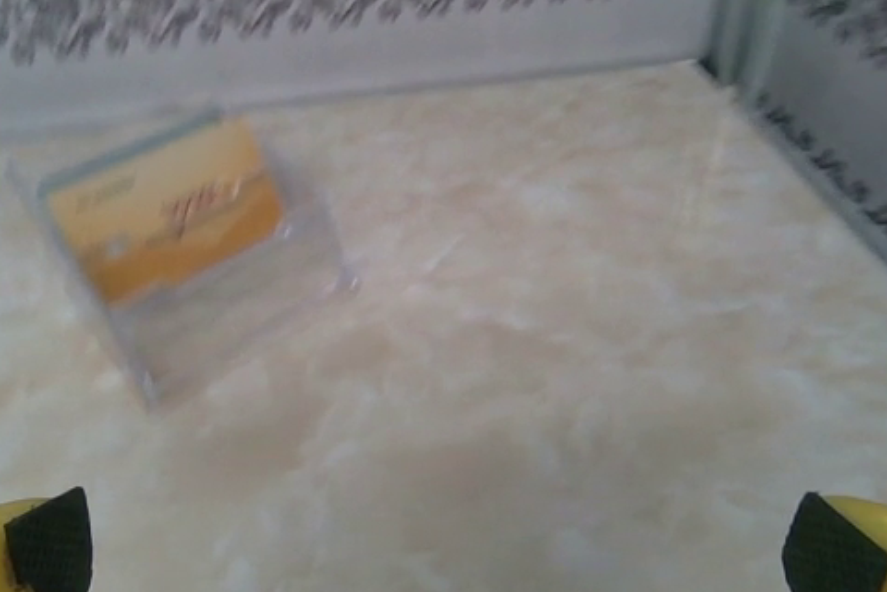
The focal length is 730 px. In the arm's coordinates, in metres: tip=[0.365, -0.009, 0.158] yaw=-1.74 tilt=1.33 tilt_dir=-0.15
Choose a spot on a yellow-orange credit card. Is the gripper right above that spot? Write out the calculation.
Yellow-orange credit card: pixel (169, 228)
Spot straight below the gripper: below the picture
Error right in the picture ≈ -0.120 m
Error up in the picture ≈ 0.205 m
Picture right, in the arm's axes = (cos(yaw), sin(yaw)) = (cos(-1.74), sin(-1.74)) = (-0.168, -0.986)
Picture up, in the arm's axes = (-sin(yaw), cos(yaw)) = (0.986, -0.168)
Move = error right × picture right + error up × picture up = -0.120 × (-0.168, -0.986) + 0.205 × (0.986, -0.168) = (0.222, 0.084) m
Goal = tip + move = (0.365, -0.009) + (0.222, 0.084) = (0.587, 0.075) m
Distance to move = √(0.222² + 0.084²) = 0.237 m
Lined up (within 0.02 m)? 0.237 ≥ 0.02, so no
